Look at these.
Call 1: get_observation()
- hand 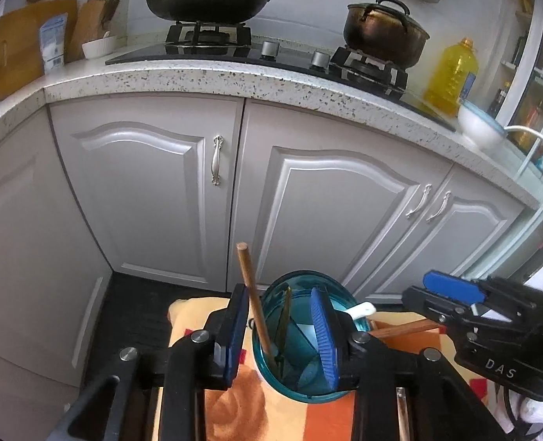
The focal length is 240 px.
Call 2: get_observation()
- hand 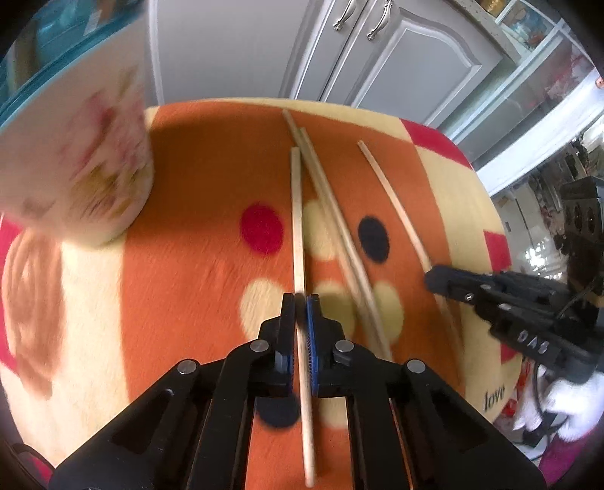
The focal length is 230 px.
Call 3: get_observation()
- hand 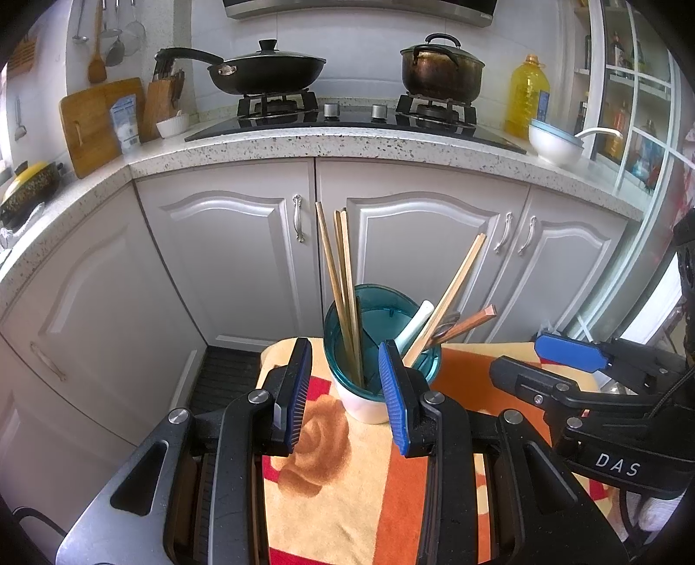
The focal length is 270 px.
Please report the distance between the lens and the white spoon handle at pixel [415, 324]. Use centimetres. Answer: The camera sees the white spoon handle at pixel [415, 324] at a depth of 27.4 cm.
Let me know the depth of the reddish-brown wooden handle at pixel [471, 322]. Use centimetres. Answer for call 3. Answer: In camera coordinates, the reddish-brown wooden handle at pixel [471, 322] has a depth of 21.1 cm.
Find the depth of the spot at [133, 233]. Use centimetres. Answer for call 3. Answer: The distance from the camera to the spot at [133, 233] comes out to 48.7 cm.
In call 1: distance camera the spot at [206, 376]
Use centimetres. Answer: The spot at [206, 376] has a depth from the camera of 6.4 cm.
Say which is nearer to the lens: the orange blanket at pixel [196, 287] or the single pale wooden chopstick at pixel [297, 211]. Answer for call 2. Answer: Comparing the orange blanket at pixel [196, 287] and the single pale wooden chopstick at pixel [297, 211], the smaller distance from the camera belongs to the orange blanket.
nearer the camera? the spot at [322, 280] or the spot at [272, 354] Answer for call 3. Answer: Measured from the camera, the closer of the spot at [322, 280] and the spot at [272, 354] is the spot at [272, 354].
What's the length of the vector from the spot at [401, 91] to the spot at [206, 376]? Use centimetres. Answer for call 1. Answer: The vector from the spot at [401, 91] to the spot at [206, 376] has a length of 71.0 cm.
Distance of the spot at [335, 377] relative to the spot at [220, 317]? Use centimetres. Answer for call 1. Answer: The distance separating the spot at [220, 317] and the spot at [335, 377] is roughly 5.1 cm.
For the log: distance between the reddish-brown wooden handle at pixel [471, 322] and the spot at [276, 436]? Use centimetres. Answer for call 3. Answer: A straight line from the reddish-brown wooden handle at pixel [471, 322] to the spot at [276, 436] would be 19.4 cm long.
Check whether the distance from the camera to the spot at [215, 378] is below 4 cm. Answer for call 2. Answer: No
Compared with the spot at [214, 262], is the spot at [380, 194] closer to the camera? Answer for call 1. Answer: Yes
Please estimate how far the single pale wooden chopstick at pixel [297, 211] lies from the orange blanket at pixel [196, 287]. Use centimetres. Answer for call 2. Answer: The distance separating the single pale wooden chopstick at pixel [297, 211] and the orange blanket at pixel [196, 287] is roughly 7.8 cm.
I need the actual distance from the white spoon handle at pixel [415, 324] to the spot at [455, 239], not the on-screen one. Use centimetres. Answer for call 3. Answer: The vector from the white spoon handle at pixel [415, 324] to the spot at [455, 239] has a length of 33.9 cm.
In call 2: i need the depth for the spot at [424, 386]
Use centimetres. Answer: Relative to the camera, the spot at [424, 386] sits at a depth of 5.4 cm.
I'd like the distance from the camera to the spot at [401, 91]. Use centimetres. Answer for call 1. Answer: The camera sees the spot at [401, 91] at a depth of 51.7 cm.
